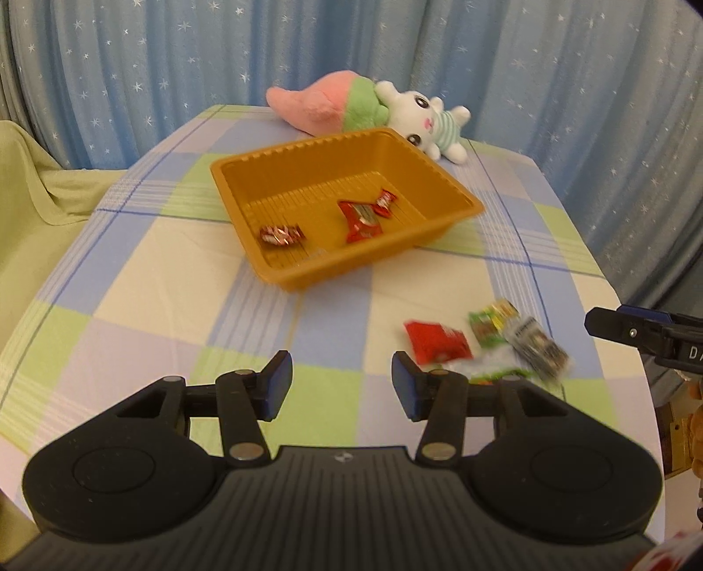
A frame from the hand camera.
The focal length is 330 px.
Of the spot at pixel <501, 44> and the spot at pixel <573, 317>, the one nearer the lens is the spot at pixel <573, 317>.
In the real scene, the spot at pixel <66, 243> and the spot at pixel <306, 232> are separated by 37.2 inches, point to point.
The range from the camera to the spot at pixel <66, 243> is 30.7 inches.
